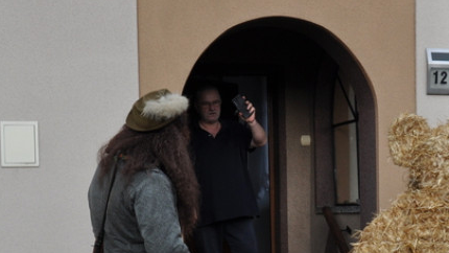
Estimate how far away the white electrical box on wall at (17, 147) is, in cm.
551.6
